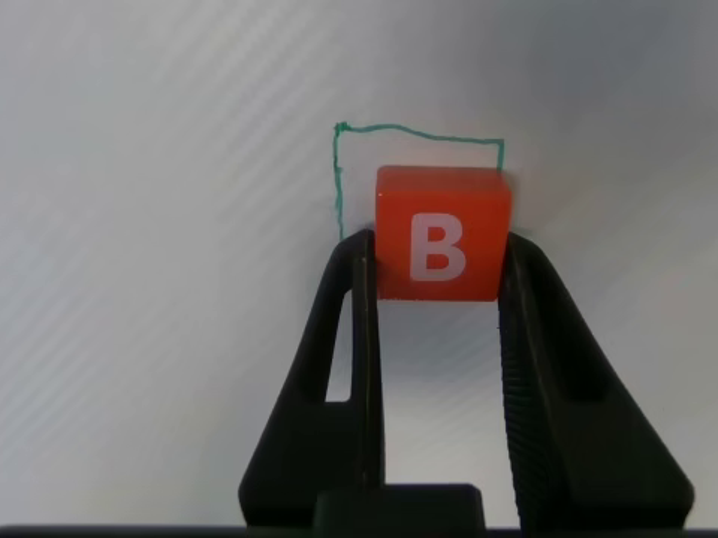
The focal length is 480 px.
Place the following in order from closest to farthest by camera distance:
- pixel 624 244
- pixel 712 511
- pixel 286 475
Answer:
pixel 286 475 < pixel 624 244 < pixel 712 511

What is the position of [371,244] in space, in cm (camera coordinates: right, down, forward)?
(0.3, -0.6, 11.7)

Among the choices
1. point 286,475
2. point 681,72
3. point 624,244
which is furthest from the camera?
point 624,244

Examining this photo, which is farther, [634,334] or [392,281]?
[634,334]

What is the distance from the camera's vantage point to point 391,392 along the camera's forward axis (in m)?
0.157

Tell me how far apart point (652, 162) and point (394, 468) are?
0.433 feet

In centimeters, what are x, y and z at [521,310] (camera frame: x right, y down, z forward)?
(3.3, 0.8, 9.5)

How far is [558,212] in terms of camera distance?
120mm

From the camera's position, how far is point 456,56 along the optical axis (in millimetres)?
103

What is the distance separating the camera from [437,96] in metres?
0.107

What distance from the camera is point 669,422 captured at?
15.7 centimetres

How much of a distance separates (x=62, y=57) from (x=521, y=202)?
0.363ft

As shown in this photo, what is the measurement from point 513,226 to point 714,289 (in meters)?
0.062

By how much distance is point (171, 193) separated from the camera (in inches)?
4.92

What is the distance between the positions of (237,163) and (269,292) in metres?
0.038

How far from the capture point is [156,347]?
0.153 metres

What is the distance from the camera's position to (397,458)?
0.173 meters

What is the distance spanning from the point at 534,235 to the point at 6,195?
0.136 meters

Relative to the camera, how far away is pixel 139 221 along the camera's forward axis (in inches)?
5.11

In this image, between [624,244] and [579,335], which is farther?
[624,244]

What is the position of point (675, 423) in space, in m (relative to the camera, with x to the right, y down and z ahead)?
(0.108, 0.053, 0.156)

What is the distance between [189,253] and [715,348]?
0.157m

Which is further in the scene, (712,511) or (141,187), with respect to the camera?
(712,511)
